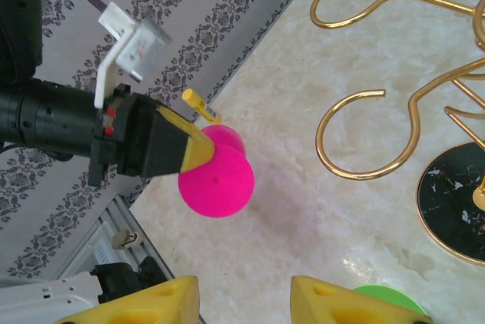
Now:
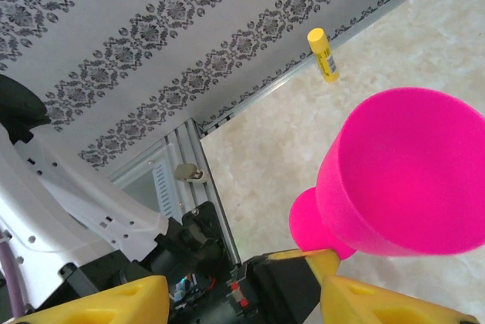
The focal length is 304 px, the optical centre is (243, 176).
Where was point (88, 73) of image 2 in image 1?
[7, 181]
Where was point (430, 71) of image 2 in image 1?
[280, 94]
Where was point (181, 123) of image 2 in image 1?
[109, 201]
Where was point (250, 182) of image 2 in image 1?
[178, 225]
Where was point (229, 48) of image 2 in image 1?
hidden
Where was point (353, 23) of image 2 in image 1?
[225, 79]
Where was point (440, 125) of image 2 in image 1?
moved
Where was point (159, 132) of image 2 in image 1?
[92, 216]
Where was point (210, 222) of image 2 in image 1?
[153, 273]
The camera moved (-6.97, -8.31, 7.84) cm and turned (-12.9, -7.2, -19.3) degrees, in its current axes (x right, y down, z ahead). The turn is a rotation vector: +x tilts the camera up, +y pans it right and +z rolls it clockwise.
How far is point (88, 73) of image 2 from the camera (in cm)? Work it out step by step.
Match in image 1: (7, 181)
Lens distortion: small
Corrected for the turn = (7, 181) rotated by (12.9, 7.2, 19.3) degrees = (75, 45)
Parallax in y = 45 − 73 = -28 px
Pixels from centre = 45 − 176 = -131 px
Depth = (focal length × move down − pixels from centre × move ahead) ÷ parallax = (304 × (-8.31) − (-131) × 7.84) ÷ (-28) = (-2526.24 − (-1027.04)) ÷ (-28) = -1499.2 ÷ (-28) = 53.5 cm
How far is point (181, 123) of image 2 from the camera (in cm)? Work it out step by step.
Match in image 1: (109, 201)
Lens distortion: small
Corrected for the turn = (109, 201) rotated by (12.9, 7.2, 19.3) degrees = (160, 95)
Parallax in y = 95 − 123 = -28 px
Pixels from centre = 95 − 176 = -81 px
Depth = (focal length × move down − pixels from centre × move ahead) ÷ parallax = (304 × (-8.31) − (-81) × 7.84) ÷ (-28) = (-2526.24 − (-635.04)) ÷ (-28) = -1891.2 ÷ (-28) = 67.5 cm
